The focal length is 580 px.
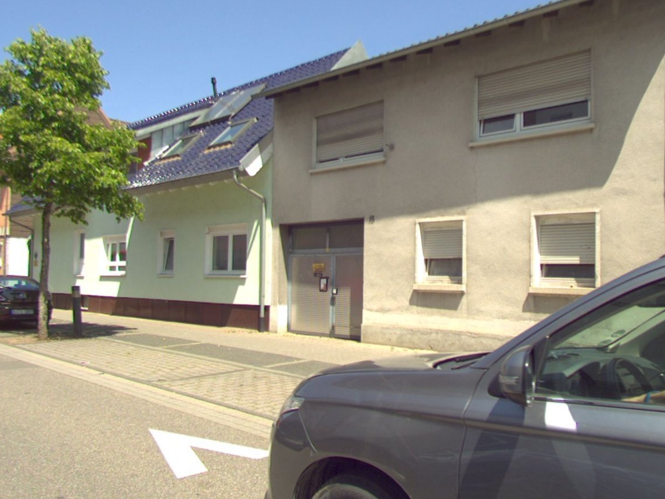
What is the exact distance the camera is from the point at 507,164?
34.5ft

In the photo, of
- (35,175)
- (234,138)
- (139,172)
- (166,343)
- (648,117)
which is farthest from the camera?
(139,172)

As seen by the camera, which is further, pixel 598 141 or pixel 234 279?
pixel 234 279

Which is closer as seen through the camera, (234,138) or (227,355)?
(227,355)

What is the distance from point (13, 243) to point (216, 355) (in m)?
22.6

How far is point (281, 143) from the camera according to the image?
14991mm

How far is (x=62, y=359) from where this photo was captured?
1072 centimetres

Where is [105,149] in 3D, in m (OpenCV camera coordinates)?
(-5.21, -2.25, 13.69)

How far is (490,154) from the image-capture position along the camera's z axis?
10.7 m

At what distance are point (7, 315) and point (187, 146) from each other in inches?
276

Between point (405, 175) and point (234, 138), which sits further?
point (234, 138)

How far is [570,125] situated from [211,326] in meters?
11.1

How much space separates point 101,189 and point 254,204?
3.84 m

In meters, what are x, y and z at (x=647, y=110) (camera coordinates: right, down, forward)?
(4.95, -2.12, 8.86)

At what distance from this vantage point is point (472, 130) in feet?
36.2

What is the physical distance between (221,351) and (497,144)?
22.1 feet

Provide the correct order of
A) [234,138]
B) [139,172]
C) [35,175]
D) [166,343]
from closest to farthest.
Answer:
1. [166,343]
2. [35,175]
3. [234,138]
4. [139,172]

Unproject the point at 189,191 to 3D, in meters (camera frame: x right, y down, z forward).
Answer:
(-4.32, -1.70, 17.83)

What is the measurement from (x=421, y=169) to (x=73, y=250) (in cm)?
1707

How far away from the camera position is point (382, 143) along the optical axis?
498 inches

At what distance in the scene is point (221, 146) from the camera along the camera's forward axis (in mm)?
16826

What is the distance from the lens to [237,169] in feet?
47.5

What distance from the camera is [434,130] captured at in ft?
38.2
